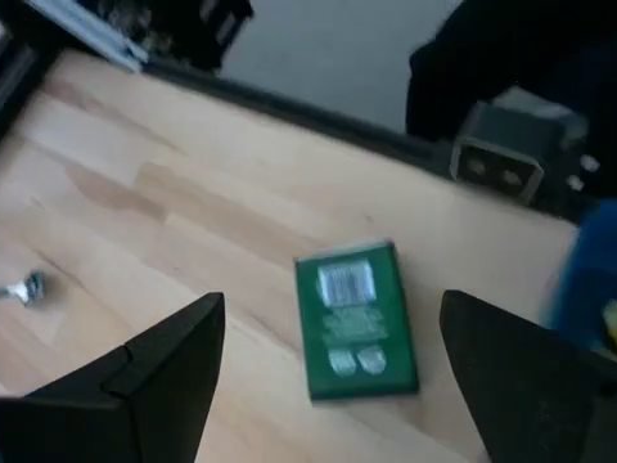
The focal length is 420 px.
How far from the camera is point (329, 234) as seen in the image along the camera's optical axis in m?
0.27

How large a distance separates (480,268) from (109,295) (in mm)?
256

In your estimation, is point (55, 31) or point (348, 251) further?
point (55, 31)

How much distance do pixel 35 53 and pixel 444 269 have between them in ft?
1.40

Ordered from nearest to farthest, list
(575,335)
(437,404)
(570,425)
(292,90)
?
1. (570,425)
2. (575,335)
3. (437,404)
4. (292,90)

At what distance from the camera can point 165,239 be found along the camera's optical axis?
306 millimetres

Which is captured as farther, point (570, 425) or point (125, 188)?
point (125, 188)

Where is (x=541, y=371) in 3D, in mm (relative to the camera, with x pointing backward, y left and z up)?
(-69, -38, -23)

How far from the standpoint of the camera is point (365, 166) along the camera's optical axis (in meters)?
0.28

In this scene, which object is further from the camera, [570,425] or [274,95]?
[274,95]

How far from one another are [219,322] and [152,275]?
0.22 m

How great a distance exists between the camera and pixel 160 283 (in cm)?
29.5

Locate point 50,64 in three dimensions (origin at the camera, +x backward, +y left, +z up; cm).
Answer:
(-40.7, 25.8, 16.7)

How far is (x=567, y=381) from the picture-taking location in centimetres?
6.4

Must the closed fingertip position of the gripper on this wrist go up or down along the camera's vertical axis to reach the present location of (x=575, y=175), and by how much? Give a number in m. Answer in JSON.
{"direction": "up", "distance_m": 0.048}

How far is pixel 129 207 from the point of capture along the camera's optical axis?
325 millimetres

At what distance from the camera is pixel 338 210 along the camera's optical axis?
0.28 meters

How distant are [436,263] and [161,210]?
20.3cm

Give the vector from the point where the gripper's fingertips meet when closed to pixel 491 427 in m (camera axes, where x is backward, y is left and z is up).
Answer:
(0.025, -0.030, -0.020)

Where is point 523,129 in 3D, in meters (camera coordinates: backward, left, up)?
(-0.202, -0.103, 0.049)

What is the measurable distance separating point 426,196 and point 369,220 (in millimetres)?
38

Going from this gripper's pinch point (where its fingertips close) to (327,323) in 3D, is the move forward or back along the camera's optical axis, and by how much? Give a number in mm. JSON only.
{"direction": "forward", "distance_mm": 114}

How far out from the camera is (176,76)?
0.36 metres

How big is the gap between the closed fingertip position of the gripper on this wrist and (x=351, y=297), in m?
0.12

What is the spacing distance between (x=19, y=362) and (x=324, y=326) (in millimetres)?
249

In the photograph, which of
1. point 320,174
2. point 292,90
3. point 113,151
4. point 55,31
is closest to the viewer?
point 320,174

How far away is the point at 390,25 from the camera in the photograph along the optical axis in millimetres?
309
